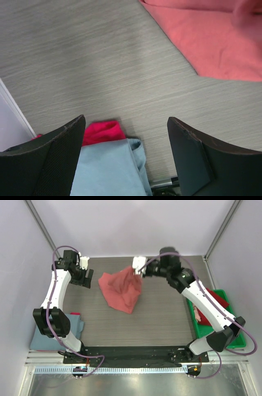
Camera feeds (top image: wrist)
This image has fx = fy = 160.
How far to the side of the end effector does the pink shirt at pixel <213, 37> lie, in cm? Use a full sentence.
The side offset from the fingertips to the pink shirt at pixel <213, 37> works out to 15.0 cm to the right.

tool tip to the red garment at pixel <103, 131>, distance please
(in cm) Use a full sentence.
The gap between the jaw tips and the red garment at pixel <103, 131> is about 21.2 cm.

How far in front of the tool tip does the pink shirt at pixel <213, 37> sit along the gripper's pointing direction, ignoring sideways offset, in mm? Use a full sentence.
The fingertips would draw level with the pink shirt at pixel <213, 37> after a forward move of 182 mm.

